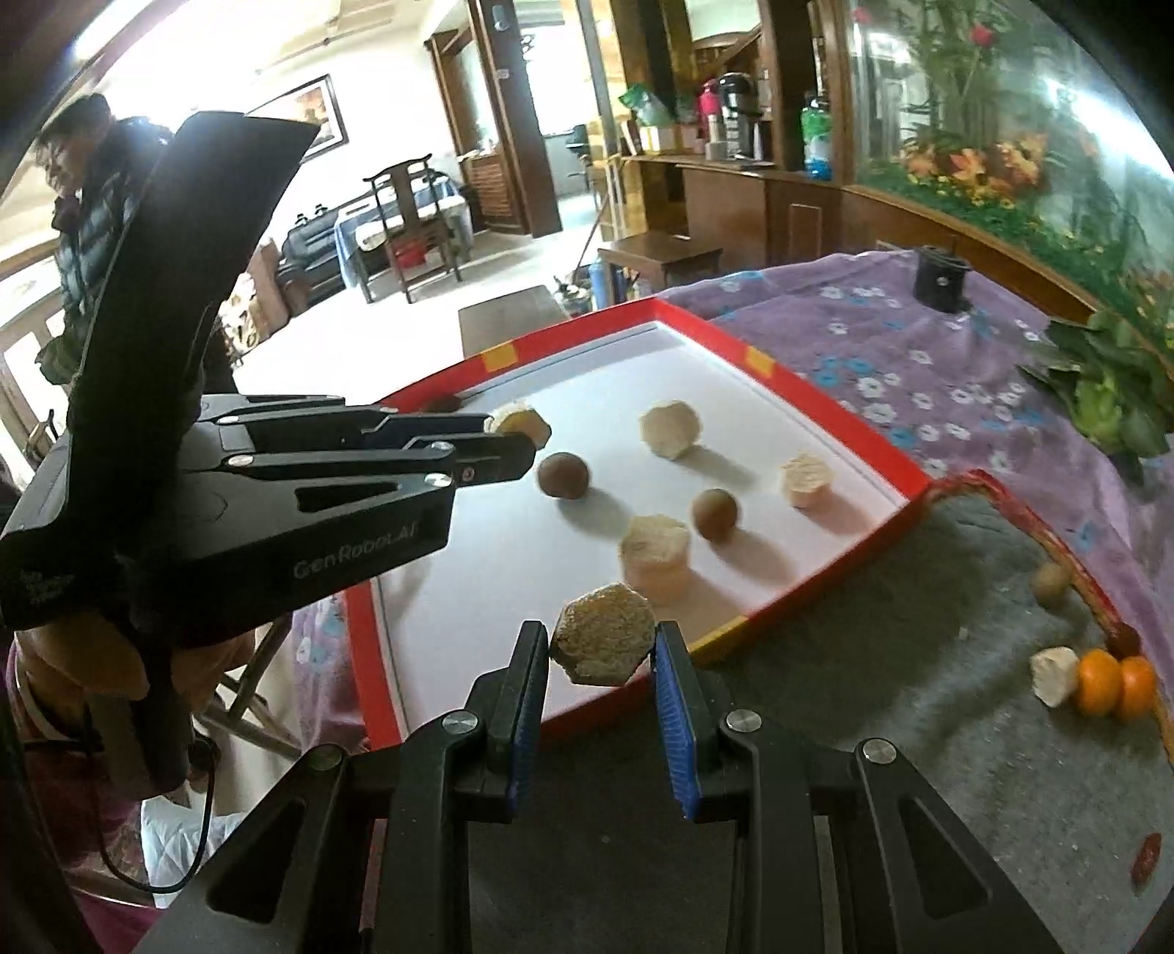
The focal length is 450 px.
[request] Measuring in pixels up from the bottom edge of the photo, is the hexagonal biscuit near (x=605, y=630) at a lesser height than the brown round fruit near (x=564, y=475)?
[reply] yes
[request] Which fits the blank to make this true, farther from or closer to: 'the brown round fruit near (x=564, y=475) is ___ the camera than the hexagonal biscuit near (x=605, y=630)'?
[reply] farther from
[request] If the camera fired its flash, would the hexagonal biscuit near (x=605, y=630) catch less of that light than the brown round fruit near (x=564, y=475)?
[reply] no
